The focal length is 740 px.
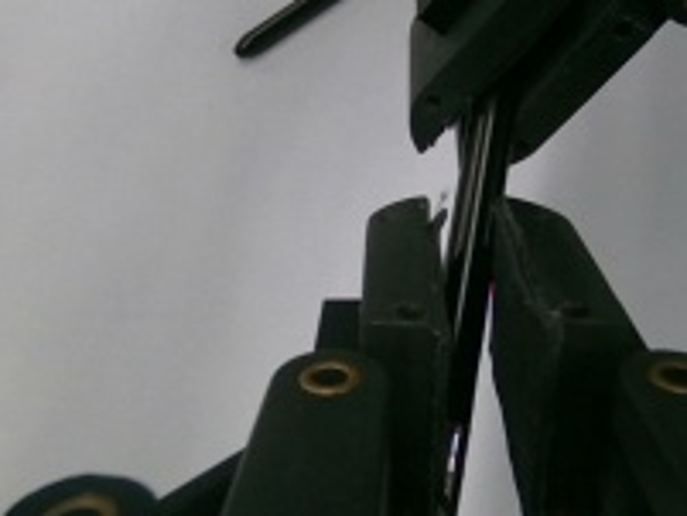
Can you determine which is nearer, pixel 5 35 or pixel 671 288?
pixel 671 288

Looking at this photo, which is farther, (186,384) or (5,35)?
(5,35)

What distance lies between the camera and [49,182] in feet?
0.800

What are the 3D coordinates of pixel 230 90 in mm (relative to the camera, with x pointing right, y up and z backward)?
(-38, 57, -250)

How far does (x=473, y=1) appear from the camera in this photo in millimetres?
111

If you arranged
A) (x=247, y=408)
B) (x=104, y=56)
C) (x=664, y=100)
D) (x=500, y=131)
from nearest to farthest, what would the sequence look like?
1. (x=500, y=131)
2. (x=247, y=408)
3. (x=664, y=100)
4. (x=104, y=56)

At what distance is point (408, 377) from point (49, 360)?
0.585 feet

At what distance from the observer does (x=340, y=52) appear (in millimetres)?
252

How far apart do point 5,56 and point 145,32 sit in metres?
0.049

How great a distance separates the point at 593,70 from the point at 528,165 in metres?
0.124

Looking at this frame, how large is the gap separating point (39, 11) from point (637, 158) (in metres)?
0.214

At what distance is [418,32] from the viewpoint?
121 mm

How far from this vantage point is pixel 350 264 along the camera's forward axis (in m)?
0.228

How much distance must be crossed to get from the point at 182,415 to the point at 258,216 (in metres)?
0.063

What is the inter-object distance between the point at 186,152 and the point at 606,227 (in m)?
0.136

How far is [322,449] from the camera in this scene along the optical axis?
0.204ft

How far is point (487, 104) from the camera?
0.114m

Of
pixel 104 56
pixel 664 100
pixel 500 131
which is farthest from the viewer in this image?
pixel 104 56

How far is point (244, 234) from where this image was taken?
233 mm

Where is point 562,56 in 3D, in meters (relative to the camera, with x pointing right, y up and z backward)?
(0.034, 0.031, -0.111)

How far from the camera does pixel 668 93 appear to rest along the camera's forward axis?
0.779ft

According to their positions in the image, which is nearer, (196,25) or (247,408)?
(247,408)

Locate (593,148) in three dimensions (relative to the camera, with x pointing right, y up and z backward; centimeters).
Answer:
(8.1, 3.5, -23.4)
